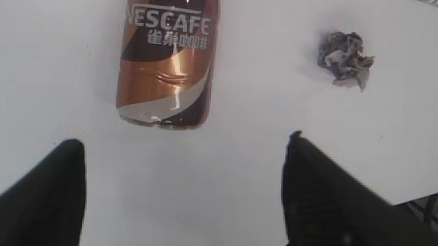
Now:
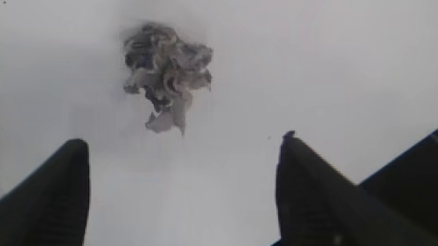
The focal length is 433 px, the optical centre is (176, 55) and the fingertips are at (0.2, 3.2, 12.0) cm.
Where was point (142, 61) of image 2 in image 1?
[341, 47]
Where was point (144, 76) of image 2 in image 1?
[339, 56]
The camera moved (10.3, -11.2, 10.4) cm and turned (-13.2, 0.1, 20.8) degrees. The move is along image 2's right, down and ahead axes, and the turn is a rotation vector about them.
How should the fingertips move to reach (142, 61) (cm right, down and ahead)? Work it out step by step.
Same point in image 1: (341, 47)
Lens distortion: small
With the camera's turn undone = (341, 47) rotated by (13.2, -0.1, -20.8) degrees = (315, -115)
Shift in y = -115 − 61 = -176 px
Pixels from centre = -115 − 55 = -170 px
Depth = (focal length × move down − pixels from centre × move ahead) / shift = (433 × (-11.2) − (-170) × 10.4) / (-176) = (-4849.6 − (-1768)) / (-176) = -3081.6 / (-176) = 17.5 cm
Right of the camera = (x − centre x) × depth / focal length = (142 − 176) × 17.5 / 433 = -1.4 cm
Down from the camera = (y − centre y) × depth / focal length = (61 − 55) × 17.5 / 433 = 0.2 cm
Offset = (right, down, depth) − fingertips = (-1.4, 0.2, 17.5) − (0.2, 3.2, 12.0) = (-1.6, -3.0, 5.5) cm
Between the fingers? no
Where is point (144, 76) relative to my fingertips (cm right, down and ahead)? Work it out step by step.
Same point in image 1: (339, 56)
Lens distortion: small
With the camera's turn undone = (339, 56) rotated by (13.2, -0.1, -20.8) degrees = (316, -105)
Shift in y = -105 − 76 = -181 px
Pixels from centre = -105 − 55 = -160 px
Depth = (focal length × move down − pixels from centre × move ahead) / shift = (433 × (-11.2) − (-160) × 10.4) / (-181) = (-4849.6 − (-1664)) / (-181) = -3185.6 / (-181) = 17.6 cm
Right of the camera = (x − centre x) × depth / focal length = (144 − 176) × 17.6 / 433 = -1.3 cm
Down from the camera = (y − centre y) × depth / focal length = (76 − 55) × 17.6 / 433 = 0.9 cm
Offset = (right, down, depth) − fingertips = (-1.3, 0.9, 17.6) − (0.2, 3.2, 12.0) = (-1.5, -2.3, 5.6) cm
Between the fingers? no
